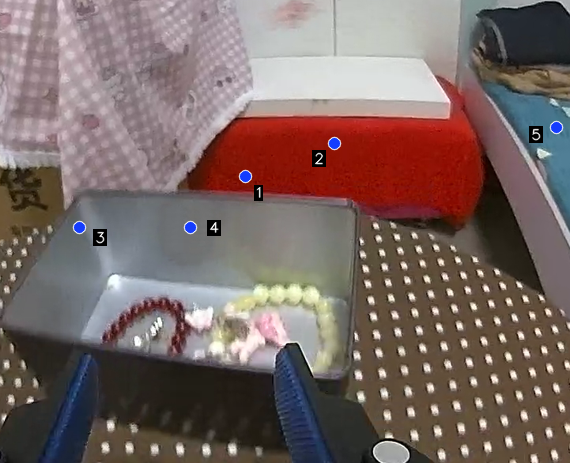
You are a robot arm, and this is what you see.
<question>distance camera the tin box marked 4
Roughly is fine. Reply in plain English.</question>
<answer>The camera sees the tin box marked 4 at a depth of 10 inches.</answer>
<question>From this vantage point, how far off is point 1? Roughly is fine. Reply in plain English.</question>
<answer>Along the camera's viewing axis, point 1 is 49 inches out.</answer>
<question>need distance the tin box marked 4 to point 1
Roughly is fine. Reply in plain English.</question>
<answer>The 3D distance between the tin box marked 4 and point 1 comes to 40 inches.</answer>
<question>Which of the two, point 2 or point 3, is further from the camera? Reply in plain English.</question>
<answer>Depth comparison of point 2 and point 3: the farther is point 2.</answer>
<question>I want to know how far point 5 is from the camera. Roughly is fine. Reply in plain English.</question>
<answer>The distance from the camera to point 5 is 39 inches.</answer>
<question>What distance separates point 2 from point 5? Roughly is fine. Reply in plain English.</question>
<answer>Going straight from point 2 to point 5 covers 22 inches.</answer>
